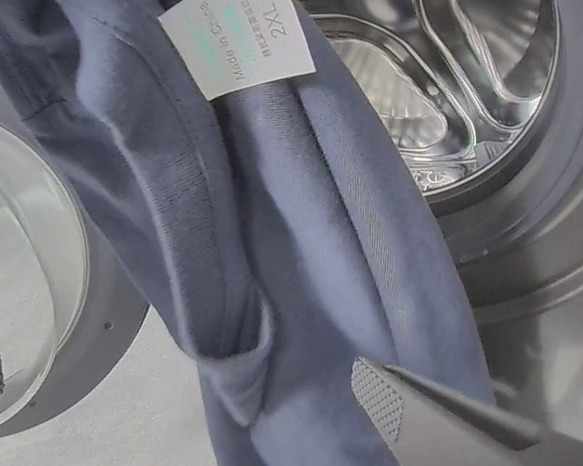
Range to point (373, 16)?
The camera depth at point (373, 16) is 44.7 cm.
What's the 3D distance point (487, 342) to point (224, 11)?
Straight-line distance, point (487, 342) to point (224, 11): 35.0 cm.
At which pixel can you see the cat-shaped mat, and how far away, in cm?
I don't see any cat-shaped mat in this image.
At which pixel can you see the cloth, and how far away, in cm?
(253, 197), 12.0 cm
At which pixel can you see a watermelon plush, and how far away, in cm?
I don't see a watermelon plush.
